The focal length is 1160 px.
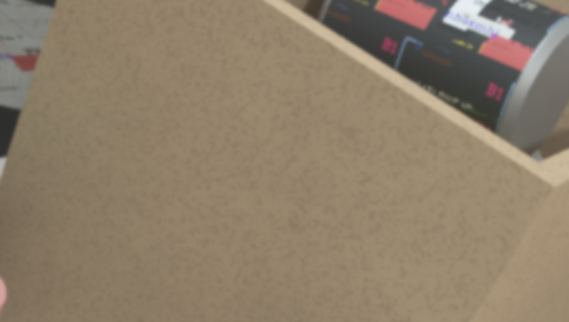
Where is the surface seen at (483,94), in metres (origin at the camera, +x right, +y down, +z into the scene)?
(0.087, -0.029, 0.532)

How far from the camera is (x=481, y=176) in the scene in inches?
14.43

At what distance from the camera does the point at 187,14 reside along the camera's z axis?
41.6 cm

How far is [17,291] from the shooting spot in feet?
1.61

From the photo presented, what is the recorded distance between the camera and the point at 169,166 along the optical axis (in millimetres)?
433

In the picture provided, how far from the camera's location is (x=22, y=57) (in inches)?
95.41

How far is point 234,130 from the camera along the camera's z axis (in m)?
0.41

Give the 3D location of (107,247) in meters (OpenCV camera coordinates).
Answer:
(-0.070, 0.034, 0.457)

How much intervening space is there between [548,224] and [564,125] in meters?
0.28

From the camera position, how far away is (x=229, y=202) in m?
0.42

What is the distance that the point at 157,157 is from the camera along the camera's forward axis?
43.5 cm
